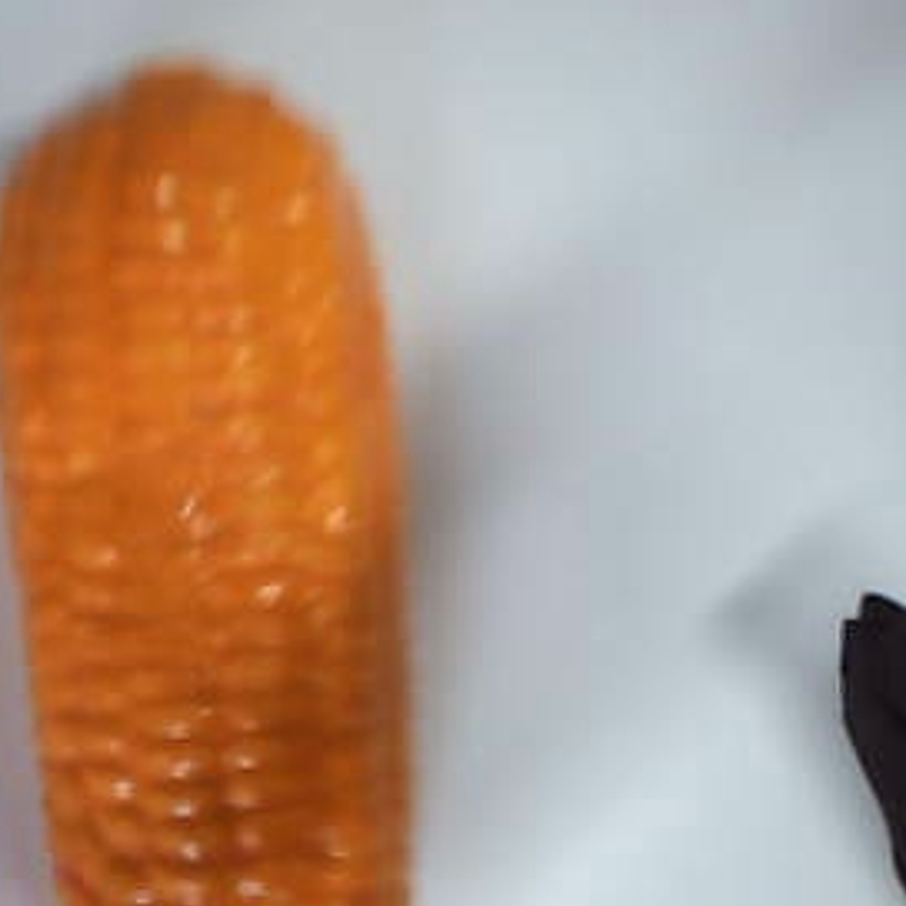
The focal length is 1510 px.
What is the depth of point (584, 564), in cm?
22.5
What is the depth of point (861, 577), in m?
0.229
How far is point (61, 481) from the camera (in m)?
0.175
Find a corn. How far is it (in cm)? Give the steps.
Location: (184, 311)
Endpoints: (28, 629), (398, 588)
Apparent size = sqrt((398 - 28)**2 + (629 - 588)**2) = 372 px
Physical size ~ 4.4 cm
Distance from the camera = focal length * physical size / apparent size = 1510 * 4.4 / 372 = 17.9 cm
